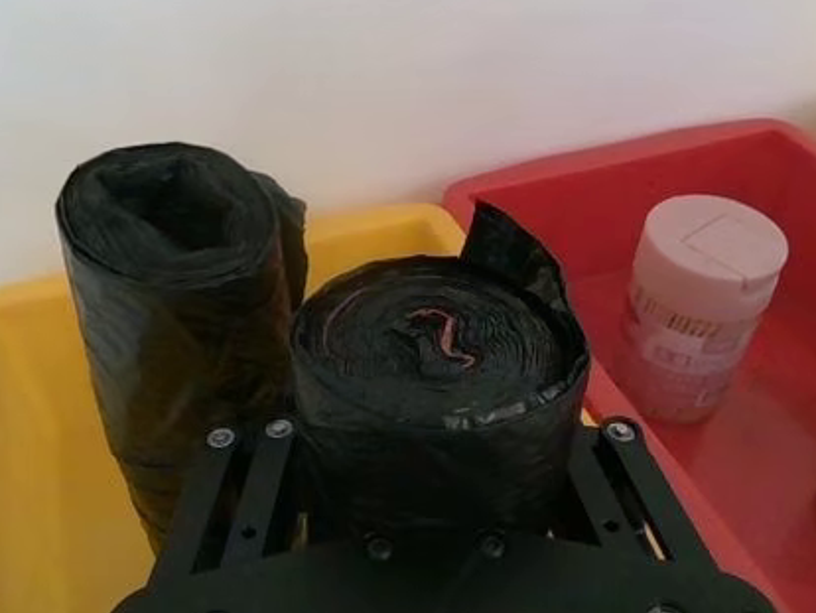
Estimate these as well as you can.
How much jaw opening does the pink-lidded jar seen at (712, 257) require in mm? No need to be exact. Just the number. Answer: 49
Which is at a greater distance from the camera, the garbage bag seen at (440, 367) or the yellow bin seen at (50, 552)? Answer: yellow bin
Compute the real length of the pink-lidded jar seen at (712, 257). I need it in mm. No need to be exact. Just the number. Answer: 95
